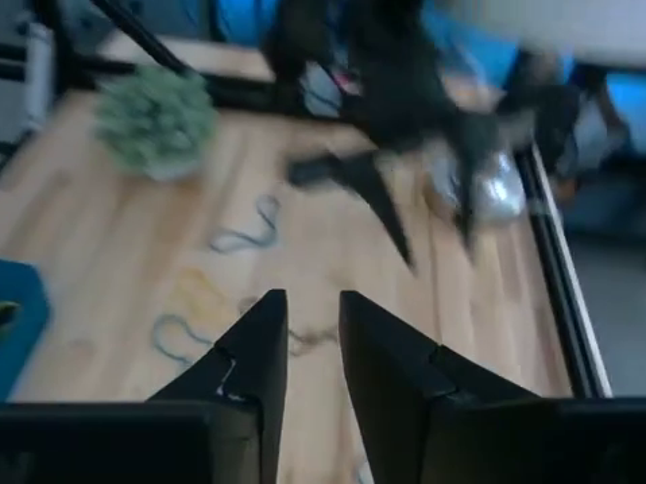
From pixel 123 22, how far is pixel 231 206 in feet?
1.02

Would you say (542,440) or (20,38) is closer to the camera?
(542,440)

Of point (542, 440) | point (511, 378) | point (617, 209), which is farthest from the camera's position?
point (617, 209)

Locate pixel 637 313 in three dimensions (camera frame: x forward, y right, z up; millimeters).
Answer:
(1469, 978, -224)

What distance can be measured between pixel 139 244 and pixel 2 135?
5.281 feet

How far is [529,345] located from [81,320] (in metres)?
0.49

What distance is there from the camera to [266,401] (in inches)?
2.68

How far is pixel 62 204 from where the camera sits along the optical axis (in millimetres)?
543

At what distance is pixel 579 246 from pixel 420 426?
5.831ft

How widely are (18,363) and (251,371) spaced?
1.447 feet

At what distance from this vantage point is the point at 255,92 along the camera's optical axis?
70.9cm

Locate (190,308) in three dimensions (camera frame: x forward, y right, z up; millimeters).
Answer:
(478, -148, -73)

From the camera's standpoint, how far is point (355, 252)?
1.813 ft

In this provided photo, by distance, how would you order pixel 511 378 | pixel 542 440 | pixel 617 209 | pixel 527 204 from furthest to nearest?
pixel 617 209 > pixel 527 204 > pixel 511 378 > pixel 542 440

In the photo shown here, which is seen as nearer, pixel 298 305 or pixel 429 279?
pixel 298 305

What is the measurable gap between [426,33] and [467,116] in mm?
60

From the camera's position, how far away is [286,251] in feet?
1.78

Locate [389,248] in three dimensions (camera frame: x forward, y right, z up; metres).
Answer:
(0.564, 0.081, -0.008)

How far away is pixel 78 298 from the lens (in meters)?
0.47

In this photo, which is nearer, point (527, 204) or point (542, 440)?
point (542, 440)

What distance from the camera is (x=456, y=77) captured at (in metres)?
0.82

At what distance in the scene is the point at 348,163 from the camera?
0.30 metres

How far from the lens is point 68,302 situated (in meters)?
0.46
